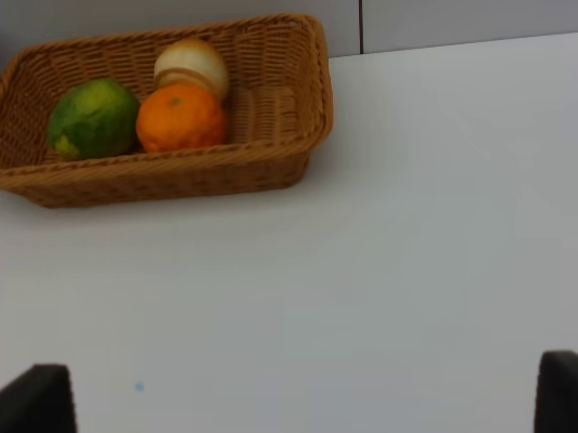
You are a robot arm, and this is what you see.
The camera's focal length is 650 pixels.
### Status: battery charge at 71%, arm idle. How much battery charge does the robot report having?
The battery charge is at 71%.

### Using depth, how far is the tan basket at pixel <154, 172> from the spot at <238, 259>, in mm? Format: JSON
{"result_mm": 91}

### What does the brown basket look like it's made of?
Woven wicker or rattan

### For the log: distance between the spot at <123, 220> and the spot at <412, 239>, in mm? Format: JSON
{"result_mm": 237}

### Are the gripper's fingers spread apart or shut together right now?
The gripper is open, with its fingers wide apart.

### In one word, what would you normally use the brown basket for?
Storage

